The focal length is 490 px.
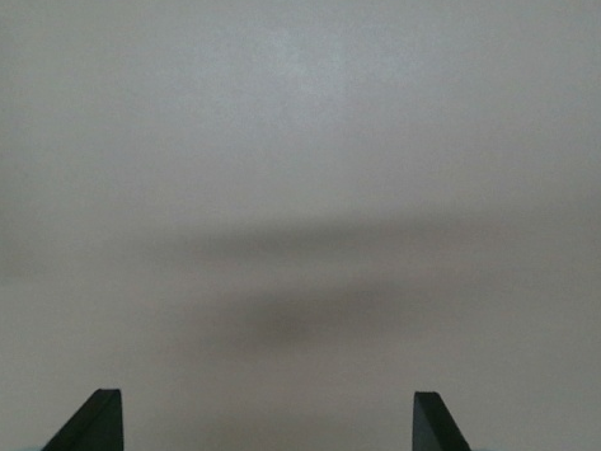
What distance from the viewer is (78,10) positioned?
451mm

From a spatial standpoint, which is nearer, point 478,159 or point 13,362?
point 478,159

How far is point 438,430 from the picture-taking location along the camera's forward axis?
12.5cm

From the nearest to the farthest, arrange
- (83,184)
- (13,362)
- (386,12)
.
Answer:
(386,12) < (83,184) < (13,362)

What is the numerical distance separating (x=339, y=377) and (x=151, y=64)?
0.361m

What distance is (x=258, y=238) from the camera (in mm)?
486

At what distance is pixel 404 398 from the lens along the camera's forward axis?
0.513 meters

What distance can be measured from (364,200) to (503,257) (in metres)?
0.149

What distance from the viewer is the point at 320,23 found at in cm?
44.7

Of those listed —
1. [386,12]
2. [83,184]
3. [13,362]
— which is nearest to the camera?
[386,12]

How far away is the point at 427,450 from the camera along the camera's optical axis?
13.2cm

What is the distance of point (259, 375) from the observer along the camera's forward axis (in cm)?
51.2

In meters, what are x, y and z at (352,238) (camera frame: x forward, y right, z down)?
(0.483, 0.051, 0.012)

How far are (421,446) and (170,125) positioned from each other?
396 mm

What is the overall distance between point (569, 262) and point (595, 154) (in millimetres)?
107

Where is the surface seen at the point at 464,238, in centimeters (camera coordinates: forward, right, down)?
(48.0, 16.0, 1.2)

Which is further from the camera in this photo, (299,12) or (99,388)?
(99,388)

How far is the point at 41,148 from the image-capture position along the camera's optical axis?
47.5 cm

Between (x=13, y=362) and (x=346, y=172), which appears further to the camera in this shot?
(x=13, y=362)

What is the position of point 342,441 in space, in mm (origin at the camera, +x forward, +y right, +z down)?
(523, 44, 228)

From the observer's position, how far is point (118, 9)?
0.450 meters

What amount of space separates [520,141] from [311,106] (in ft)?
0.656

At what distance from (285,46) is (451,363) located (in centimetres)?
35.4
